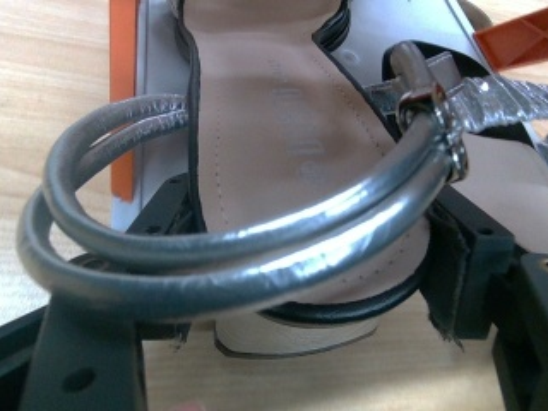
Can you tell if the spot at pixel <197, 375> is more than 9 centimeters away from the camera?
Yep

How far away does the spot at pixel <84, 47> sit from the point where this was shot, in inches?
Approximately 6.7 inches.

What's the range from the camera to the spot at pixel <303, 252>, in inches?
2.4 inches.

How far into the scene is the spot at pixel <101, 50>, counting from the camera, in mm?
The spot at pixel <101, 50> sits about 172 millimeters away.

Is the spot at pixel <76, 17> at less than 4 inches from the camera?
Nope

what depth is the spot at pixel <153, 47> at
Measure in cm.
The depth is 17.1 centimeters.

